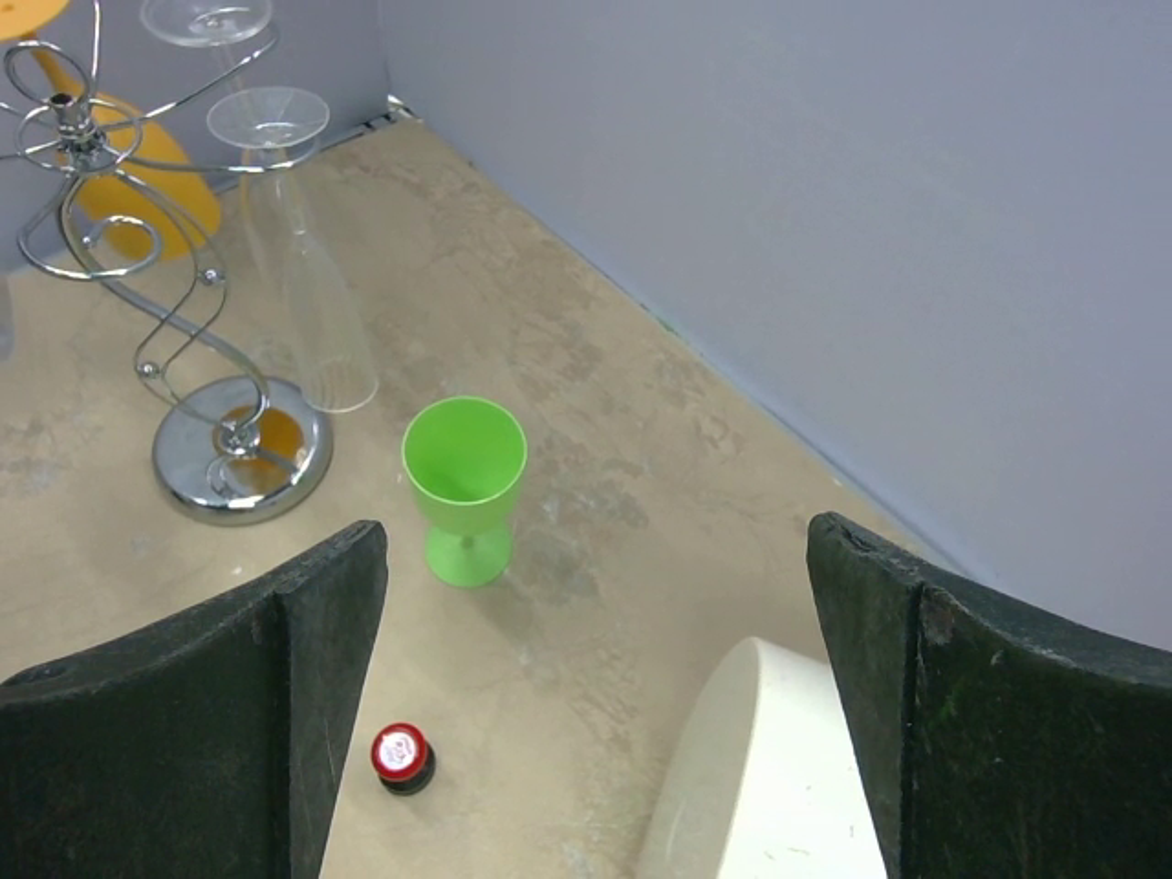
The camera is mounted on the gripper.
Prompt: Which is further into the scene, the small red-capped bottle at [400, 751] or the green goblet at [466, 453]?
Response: The green goblet

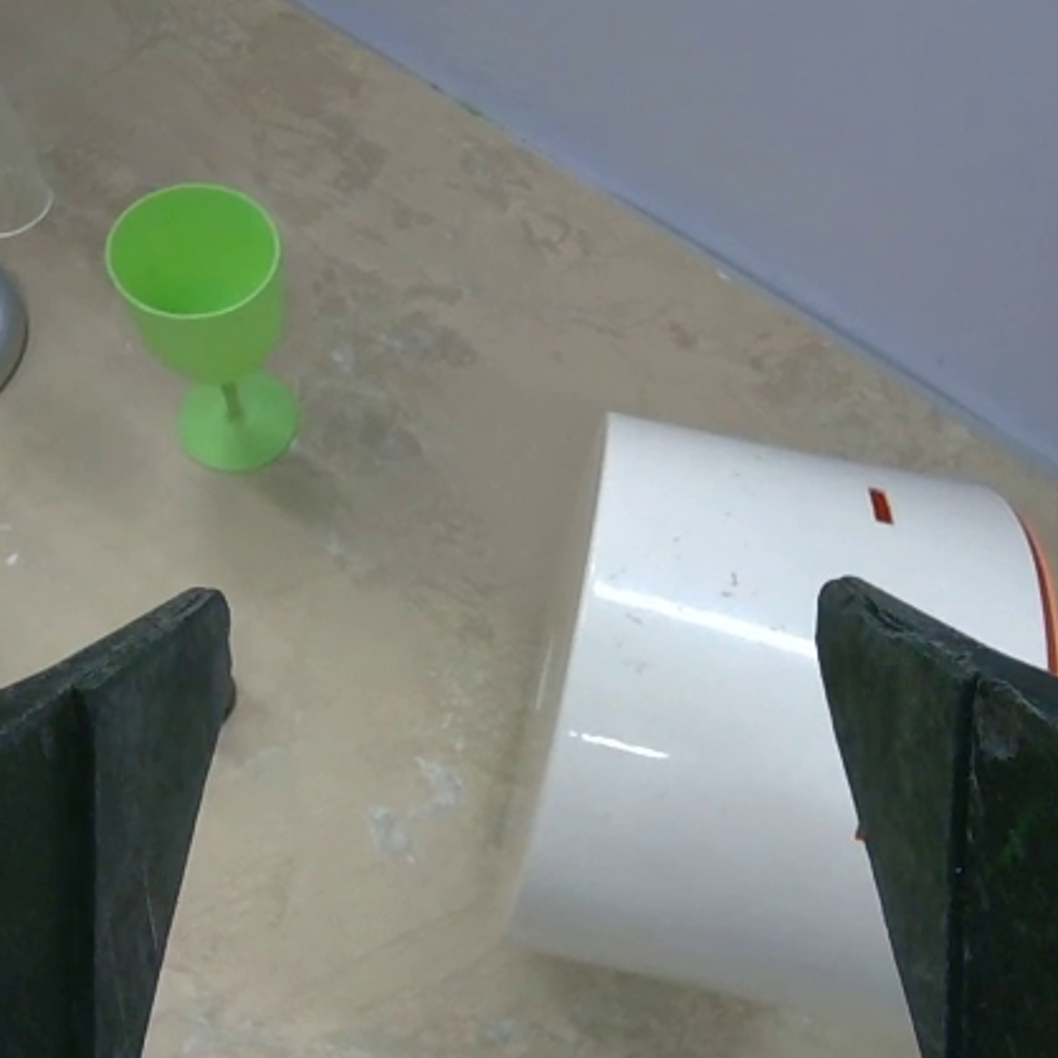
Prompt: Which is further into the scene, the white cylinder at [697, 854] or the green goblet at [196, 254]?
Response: The green goblet

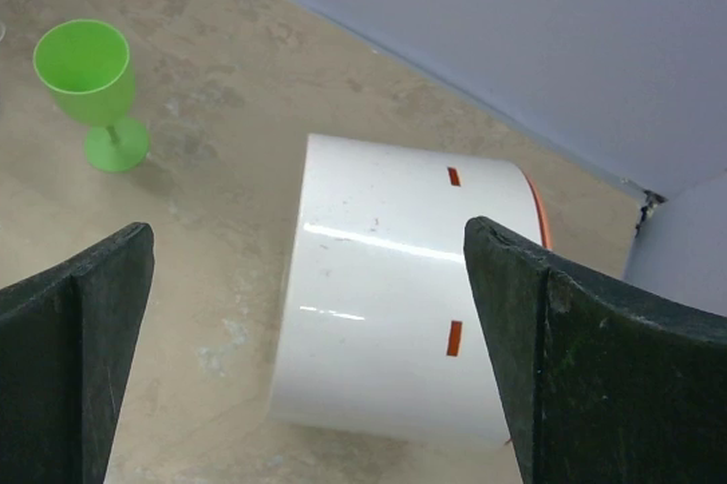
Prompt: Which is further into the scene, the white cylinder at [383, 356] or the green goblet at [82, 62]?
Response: The green goblet

